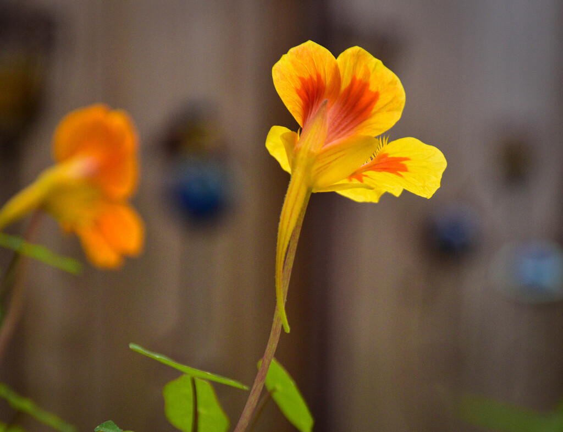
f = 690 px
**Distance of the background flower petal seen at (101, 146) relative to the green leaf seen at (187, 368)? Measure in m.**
Around 0.110 meters, point to point.

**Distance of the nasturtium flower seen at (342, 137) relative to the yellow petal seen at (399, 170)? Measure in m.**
Around 0.017 meters, point to point.

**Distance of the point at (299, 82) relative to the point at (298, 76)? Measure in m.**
Around 0.002 meters, point to point.

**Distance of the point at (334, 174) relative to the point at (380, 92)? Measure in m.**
Around 0.025 meters, point to point.

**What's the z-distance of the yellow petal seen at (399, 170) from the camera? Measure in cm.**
Roughly 18.1 centimeters.

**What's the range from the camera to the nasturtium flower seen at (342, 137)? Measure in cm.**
18.1 centimeters from the camera.

